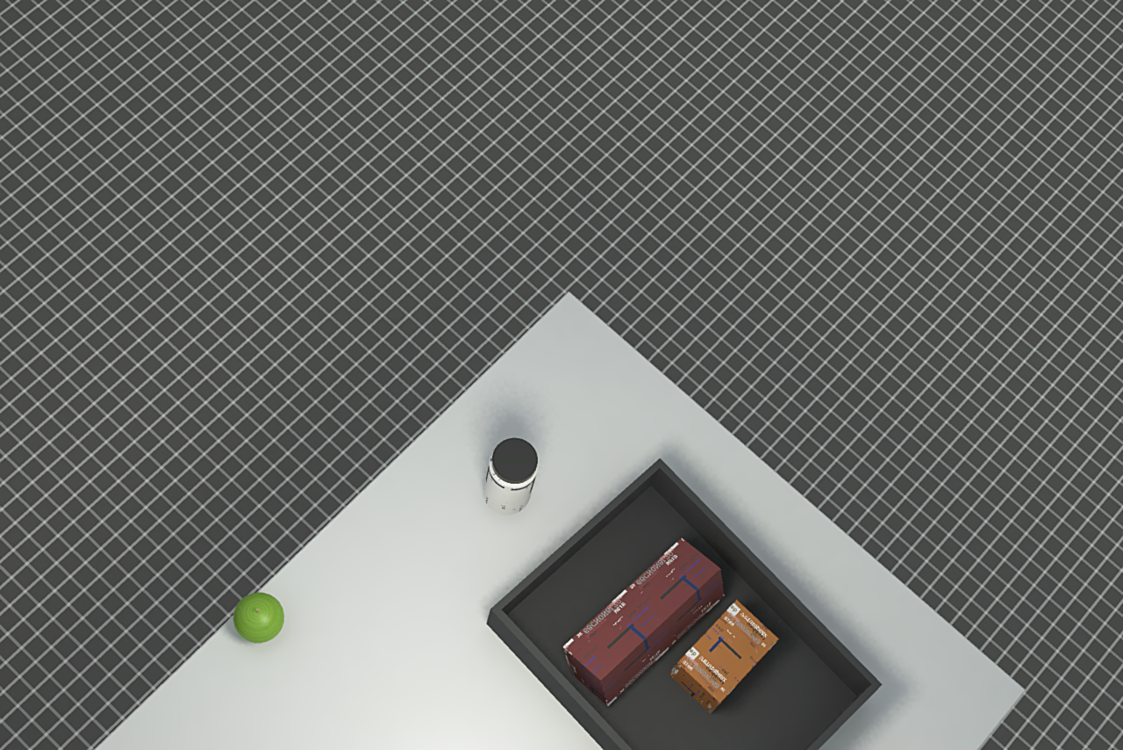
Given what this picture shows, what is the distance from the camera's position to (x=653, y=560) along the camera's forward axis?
2306mm

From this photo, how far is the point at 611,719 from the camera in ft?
7.289

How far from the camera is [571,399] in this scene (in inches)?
93.83

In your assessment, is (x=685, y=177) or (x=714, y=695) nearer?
(x=714, y=695)

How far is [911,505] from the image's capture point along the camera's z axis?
10.457 ft

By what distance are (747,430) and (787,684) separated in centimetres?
99.1

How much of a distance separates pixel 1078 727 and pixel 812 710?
39.87 inches

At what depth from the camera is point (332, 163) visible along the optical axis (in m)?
3.321

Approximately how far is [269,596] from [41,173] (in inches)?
54.21

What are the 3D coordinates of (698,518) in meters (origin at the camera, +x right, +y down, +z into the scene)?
(0.179, 0.187, 2.290)

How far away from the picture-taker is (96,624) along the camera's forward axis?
294.7 cm

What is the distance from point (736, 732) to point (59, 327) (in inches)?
60.50

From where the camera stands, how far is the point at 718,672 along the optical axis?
7.188 feet

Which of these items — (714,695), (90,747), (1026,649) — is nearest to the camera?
(714,695)

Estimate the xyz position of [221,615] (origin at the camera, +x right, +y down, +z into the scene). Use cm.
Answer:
(-57.5, 40.6, 297.6)

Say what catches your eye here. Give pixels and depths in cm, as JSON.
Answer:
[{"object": "jar", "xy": [511, 476], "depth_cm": 218.6}]

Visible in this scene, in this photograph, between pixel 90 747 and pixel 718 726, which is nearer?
pixel 718 726

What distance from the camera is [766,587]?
226.5cm
